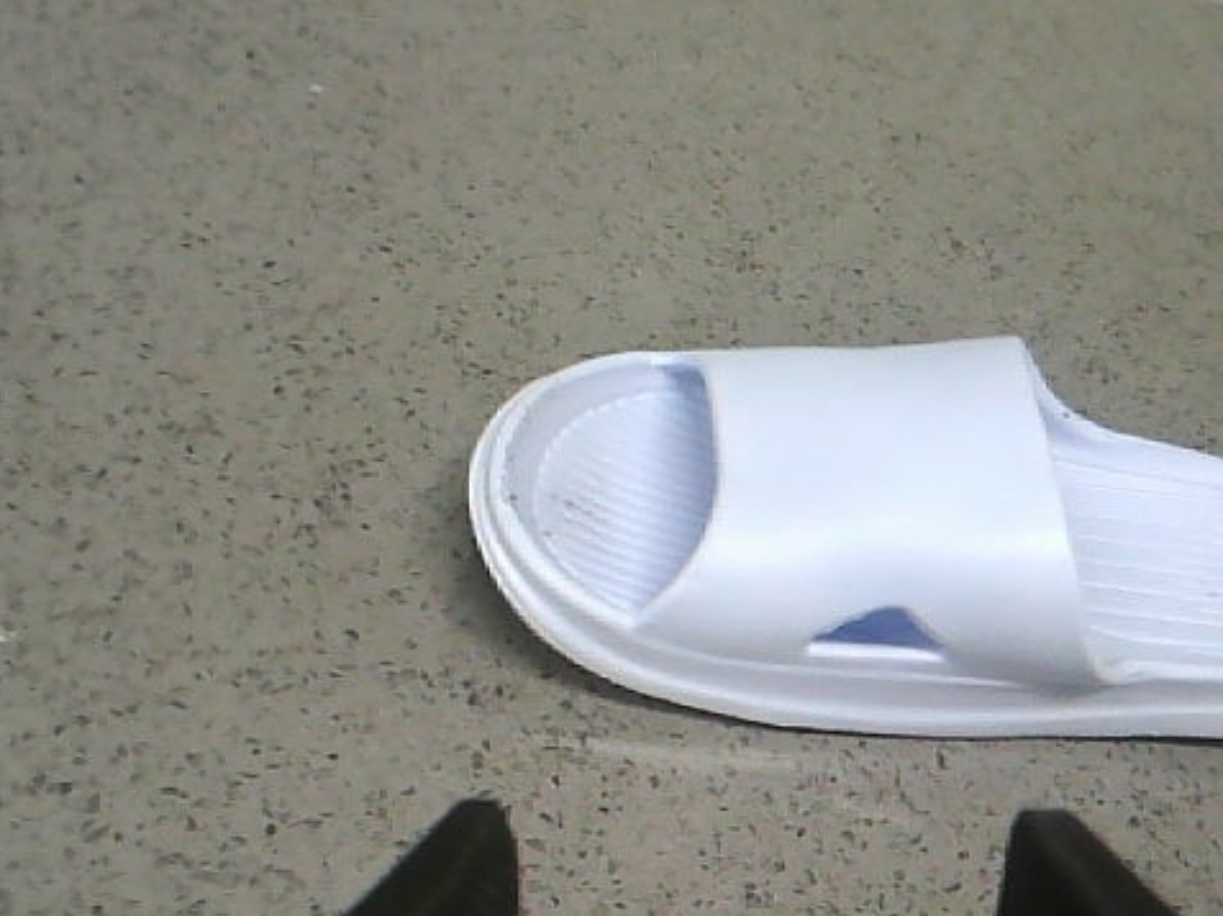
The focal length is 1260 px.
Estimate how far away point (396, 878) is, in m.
0.09
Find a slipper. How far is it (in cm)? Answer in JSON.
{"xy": [885, 540], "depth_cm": 26.4}
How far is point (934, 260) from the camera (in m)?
0.40
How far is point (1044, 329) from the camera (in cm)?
40.0
